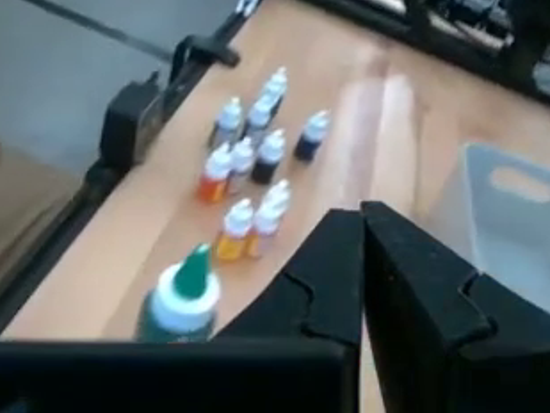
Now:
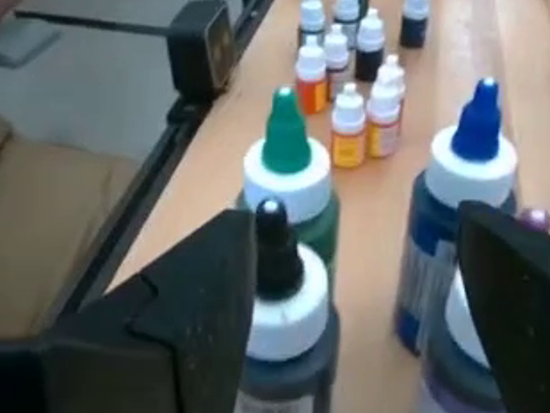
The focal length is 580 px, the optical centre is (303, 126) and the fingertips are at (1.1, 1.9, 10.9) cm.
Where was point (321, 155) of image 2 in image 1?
[213, 284]
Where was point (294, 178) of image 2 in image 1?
[192, 305]
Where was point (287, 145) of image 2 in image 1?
[194, 281]
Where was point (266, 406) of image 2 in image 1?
out of view
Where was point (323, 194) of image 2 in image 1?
[209, 315]
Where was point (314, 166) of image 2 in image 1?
[207, 295]
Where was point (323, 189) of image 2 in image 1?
[210, 312]
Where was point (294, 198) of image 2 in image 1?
[190, 318]
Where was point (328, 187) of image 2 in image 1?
[213, 308]
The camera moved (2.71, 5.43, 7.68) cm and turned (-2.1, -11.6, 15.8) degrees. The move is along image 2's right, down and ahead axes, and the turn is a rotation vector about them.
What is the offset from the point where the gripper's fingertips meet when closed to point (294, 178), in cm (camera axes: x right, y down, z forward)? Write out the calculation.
Same point in image 1: (192, 305)
Lens distortion: small
With the camera's turn undone = (192, 305) rotated by (2.1, 11.6, -15.8) degrees = (359, 288)
Shift in y = 288 - 178 = 110 px
Pixels from centre = 288 - 126 = 162 px
Depth = (focal length * move down - pixels from centre * move ahead) / shift = (580 * 5.43 - 162 * 7.68) / 110 = (3149.4 - 1244.16) / 110 = 1905.24 / 110 = 17.3 cm
Right of the camera = (x - centre x) * depth / focal length = (294 - 303) * 17.3 / 580 = -0.3 cm
Down from the camera = (y - centre y) * depth / focal length = (178 - 126) * 17.3 / 580 = 1.6 cm
Offset = (right, down, depth) - fingertips = (-0.3, 1.6, 17.3) - (1.1, 1.9, 10.9) = (-1.4, -0.3, 6.4) cm
Would the fingertips close on that exact spot? no
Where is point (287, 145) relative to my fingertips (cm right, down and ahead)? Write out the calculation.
Same point in image 1: (194, 281)
Lens distortion: small
With the camera's turn undone = (194, 281) rotated by (2.1, 11.6, -15.8) degrees = (354, 265)
Shift in y = 265 - 145 = 120 px
Pixels from centre = 265 - 126 = 139 px
Depth = (focal length * move down - pixels from centre * move ahead) / shift = (580 * 5.43 - 139 * 7.68) / 120 = (3149.4 - 1067.52) / 120 = 2081.88 / 120 = 17.3 cm
Right of the camera = (x - centre x) * depth / focal length = (287 - 303) * 17.3 / 580 = -0.5 cm
Down from the camera = (y - centre y) * depth / focal length = (145 - 126) * 17.3 / 580 = 0.6 cm
Offset = (right, down, depth) - fingertips = (-0.5, 0.6, 17.3) - (1.1, 1.9, 10.9) = (-1.6, -1.3, 6.4) cm
Would the fingertips close on that exact spot? no
